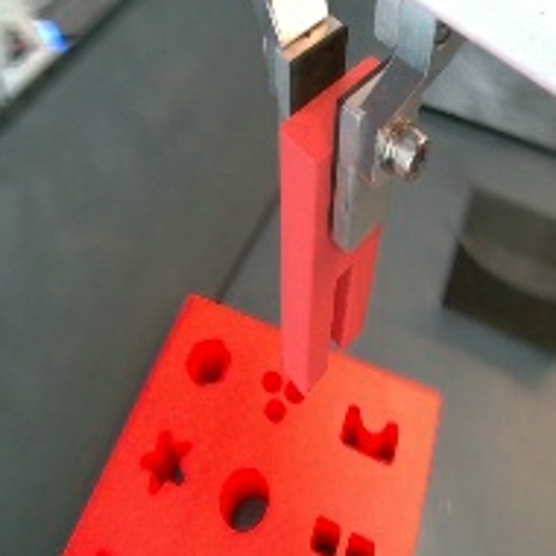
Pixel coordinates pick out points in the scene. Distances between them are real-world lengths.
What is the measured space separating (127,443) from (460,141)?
47.1cm

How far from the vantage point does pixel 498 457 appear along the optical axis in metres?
0.383

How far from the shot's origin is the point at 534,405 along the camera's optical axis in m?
0.403

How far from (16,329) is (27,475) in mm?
85

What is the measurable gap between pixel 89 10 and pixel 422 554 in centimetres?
94.6

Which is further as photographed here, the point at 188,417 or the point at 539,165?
the point at 539,165

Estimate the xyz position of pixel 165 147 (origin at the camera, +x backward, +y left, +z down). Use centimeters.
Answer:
(-46.0, 11.1, -9.6)

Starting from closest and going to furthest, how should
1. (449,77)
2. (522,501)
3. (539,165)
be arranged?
1. (522,501)
2. (539,165)
3. (449,77)

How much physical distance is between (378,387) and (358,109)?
0.283 metres

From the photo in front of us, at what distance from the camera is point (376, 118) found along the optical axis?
0.109m

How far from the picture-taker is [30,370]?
0.364 m

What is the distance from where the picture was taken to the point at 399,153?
0.354 feet

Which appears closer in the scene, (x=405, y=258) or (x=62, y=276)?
(x=62, y=276)

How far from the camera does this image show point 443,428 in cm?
40.0

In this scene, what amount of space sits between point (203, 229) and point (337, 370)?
185 mm

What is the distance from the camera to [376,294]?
1.555ft

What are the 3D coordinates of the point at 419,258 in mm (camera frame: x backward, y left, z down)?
(-491, -154, -15)

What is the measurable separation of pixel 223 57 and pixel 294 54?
421 millimetres

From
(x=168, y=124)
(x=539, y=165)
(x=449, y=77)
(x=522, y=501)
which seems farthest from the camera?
(x=449, y=77)

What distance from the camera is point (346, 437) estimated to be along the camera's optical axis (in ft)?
1.245

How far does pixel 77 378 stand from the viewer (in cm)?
38.5

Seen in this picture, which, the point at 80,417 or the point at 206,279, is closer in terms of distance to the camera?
the point at 80,417

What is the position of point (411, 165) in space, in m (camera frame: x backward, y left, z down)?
(-0.108, -0.032, -0.020)
